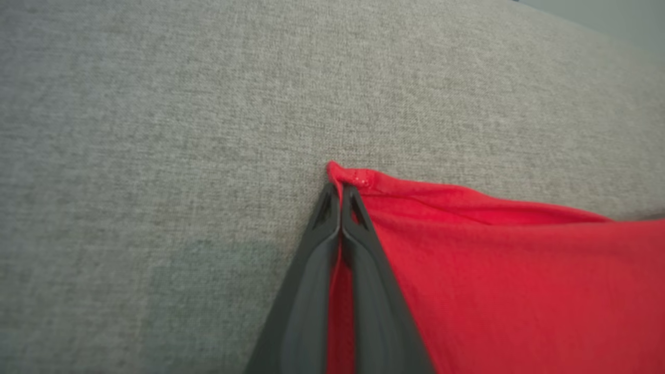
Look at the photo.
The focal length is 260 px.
Which one is farther, camera-wise: the point at (255, 282) or the point at (506, 96)? Answer in a sentence.
Answer:
In this photo, of the point at (255, 282) and the point at (506, 96), the more distant one is the point at (506, 96).
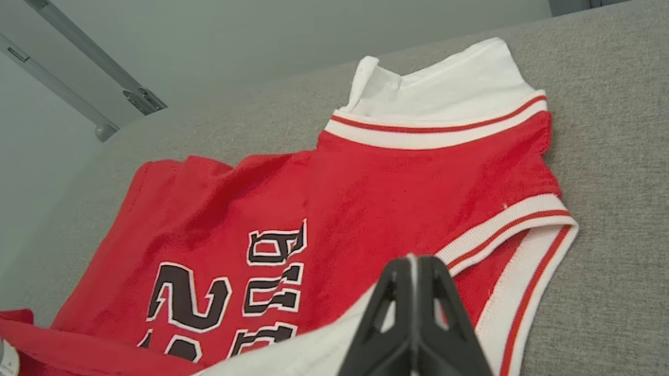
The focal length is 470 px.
Which one is farther, camera-wise: the point at (135, 336) or the point at (153, 58)? Answer in a sentence.
Answer:
In this photo, of the point at (135, 336) and the point at (153, 58), the more distant one is the point at (153, 58).
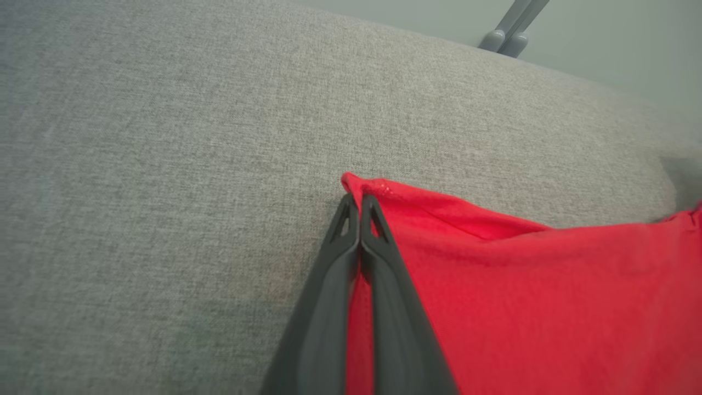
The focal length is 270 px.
Which one is farther, camera-wise: the point at (487, 212) or the point at (504, 369)? Answer in a sentence.
Answer:
In this photo, of the point at (487, 212) and the point at (504, 369), the more distant one is the point at (487, 212).
